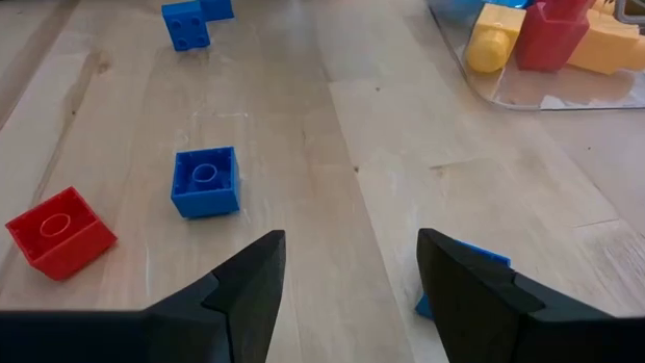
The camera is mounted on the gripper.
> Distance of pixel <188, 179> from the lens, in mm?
187 mm
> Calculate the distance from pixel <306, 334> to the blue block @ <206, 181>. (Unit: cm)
9.1 cm
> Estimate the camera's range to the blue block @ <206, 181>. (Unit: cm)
17.6 cm
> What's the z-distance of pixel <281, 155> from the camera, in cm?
21.9 cm
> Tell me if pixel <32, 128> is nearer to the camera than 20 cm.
Nope
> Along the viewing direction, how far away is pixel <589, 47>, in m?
0.266 m
